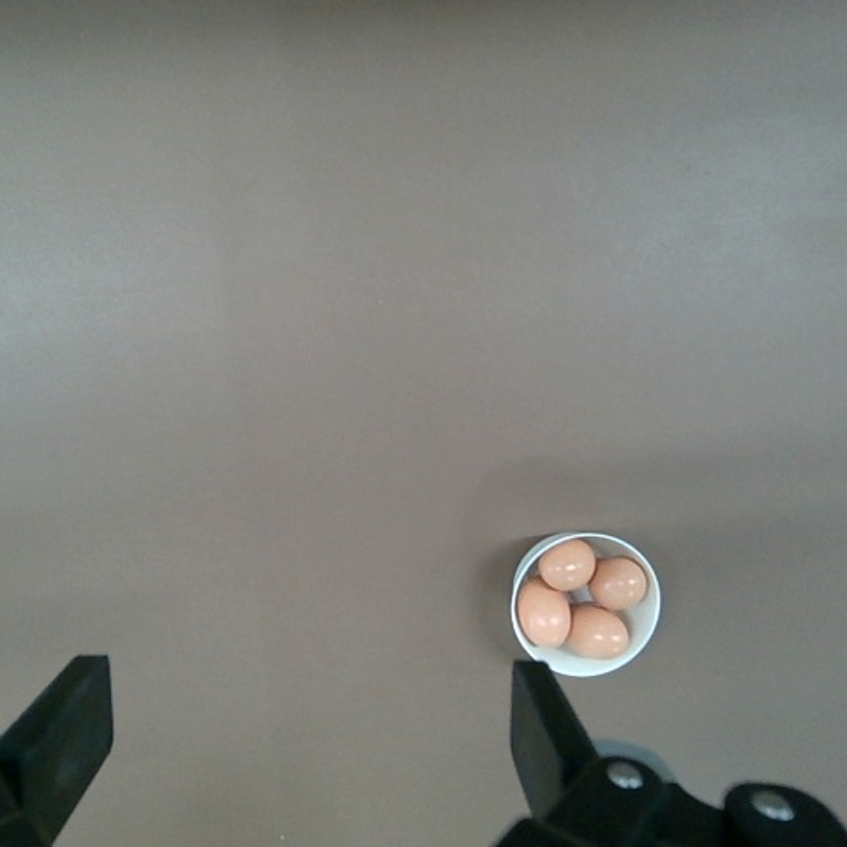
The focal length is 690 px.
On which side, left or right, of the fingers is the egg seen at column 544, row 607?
right
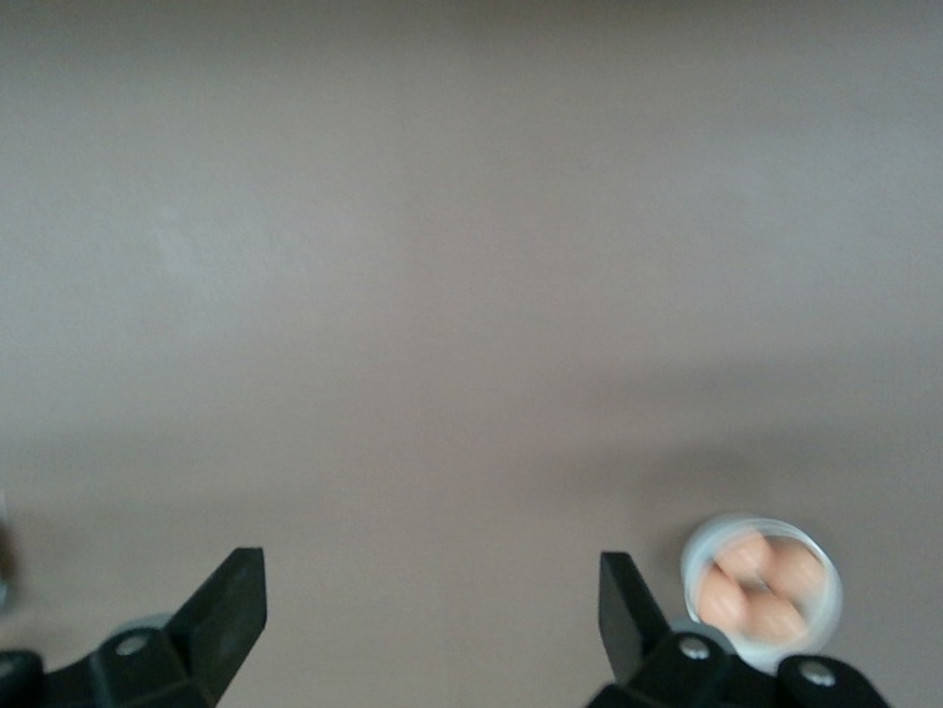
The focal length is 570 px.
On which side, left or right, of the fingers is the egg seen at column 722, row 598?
right
